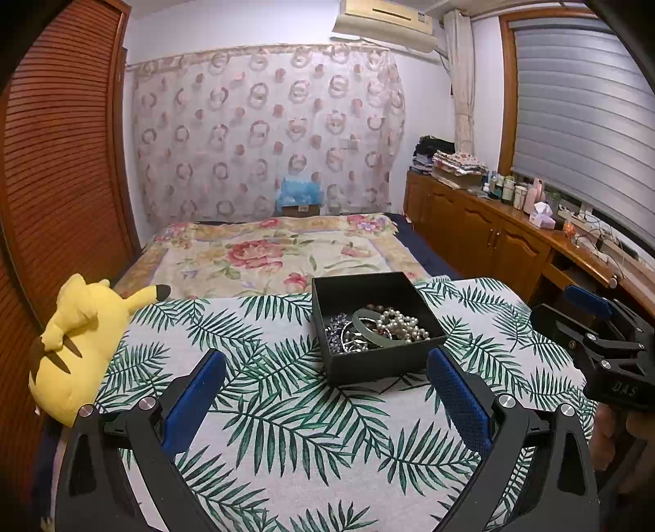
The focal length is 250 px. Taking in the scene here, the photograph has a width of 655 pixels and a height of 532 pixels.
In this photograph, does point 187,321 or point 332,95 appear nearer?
point 187,321

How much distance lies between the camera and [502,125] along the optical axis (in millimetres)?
1280

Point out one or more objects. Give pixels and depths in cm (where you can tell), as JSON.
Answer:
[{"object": "floral cover", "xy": [270, 253], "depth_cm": 110.2}, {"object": "yellow plush toy", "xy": [82, 339]}, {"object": "wooden cabinet", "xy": [487, 240], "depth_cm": 128.8}, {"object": "white pearl strand", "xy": [403, 323]}, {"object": "open black box", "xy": [380, 364], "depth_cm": 24.0}, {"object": "palm-leaf cloth", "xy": [286, 409], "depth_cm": 22.6}]

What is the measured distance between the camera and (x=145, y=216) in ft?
5.813

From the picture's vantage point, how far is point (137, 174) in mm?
1558

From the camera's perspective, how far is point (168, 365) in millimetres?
251

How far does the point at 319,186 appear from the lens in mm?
2016

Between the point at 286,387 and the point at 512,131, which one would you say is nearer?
the point at 286,387

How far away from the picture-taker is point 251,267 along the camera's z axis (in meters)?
1.001

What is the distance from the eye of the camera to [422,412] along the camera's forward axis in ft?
0.731

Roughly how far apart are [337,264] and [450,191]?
3.750 ft

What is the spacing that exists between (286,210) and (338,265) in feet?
3.402

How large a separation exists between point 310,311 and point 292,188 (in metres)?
1.803

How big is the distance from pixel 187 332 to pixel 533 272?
4.641ft

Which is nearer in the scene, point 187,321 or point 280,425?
point 280,425

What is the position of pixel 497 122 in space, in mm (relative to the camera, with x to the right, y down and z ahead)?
(1316, -1206, 1329)

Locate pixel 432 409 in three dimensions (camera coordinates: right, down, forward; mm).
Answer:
(112, 138, 224)

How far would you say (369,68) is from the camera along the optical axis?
1509mm
